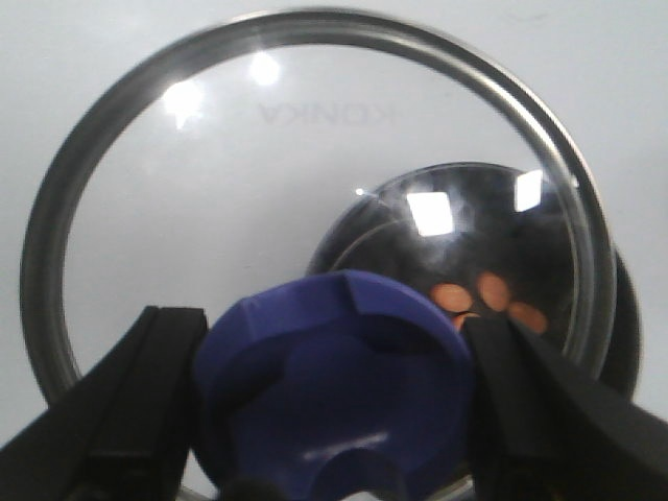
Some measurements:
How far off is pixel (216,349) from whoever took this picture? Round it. 9 cm.
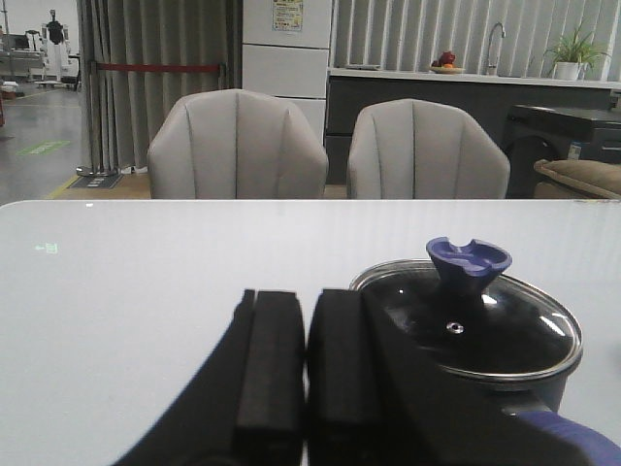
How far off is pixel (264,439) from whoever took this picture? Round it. 7 cm.
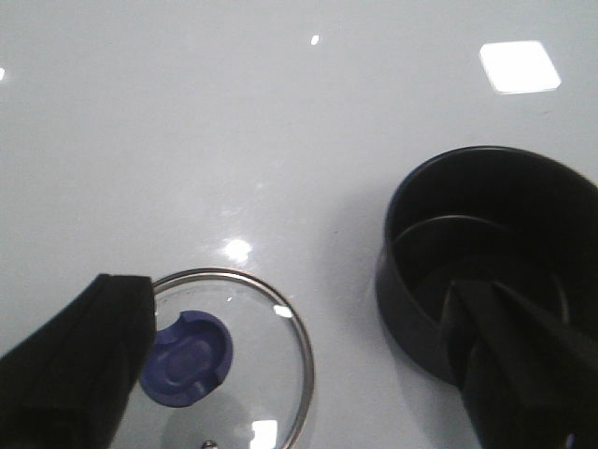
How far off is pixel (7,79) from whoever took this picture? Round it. 53 cm.
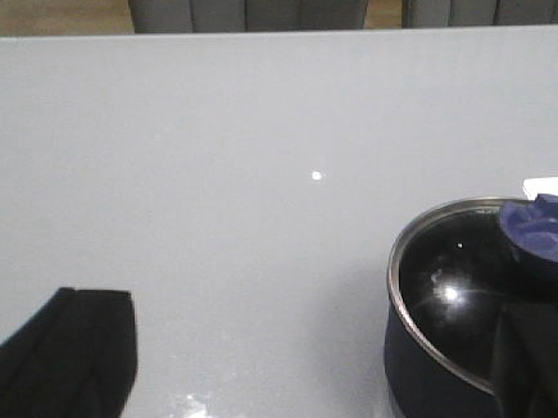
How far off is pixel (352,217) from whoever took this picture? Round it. 56 cm.
